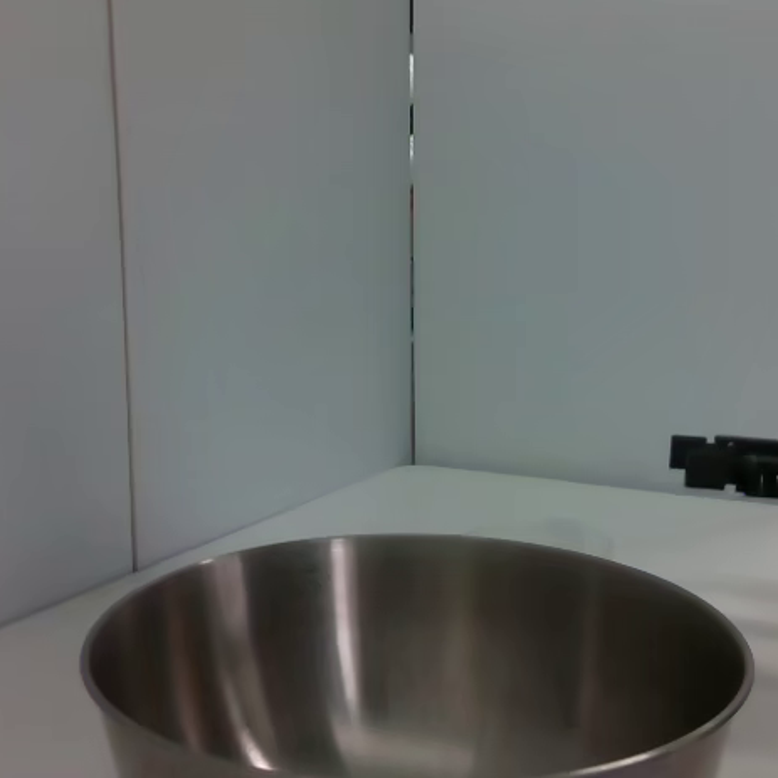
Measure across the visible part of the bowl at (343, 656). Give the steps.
True span ≈ 21.4 cm
Edges: (83, 657), (750, 657)
Apparent span = 750 - 83 = 667 px
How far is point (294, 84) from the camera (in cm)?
82.0
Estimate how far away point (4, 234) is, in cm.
58.5
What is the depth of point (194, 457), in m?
0.737
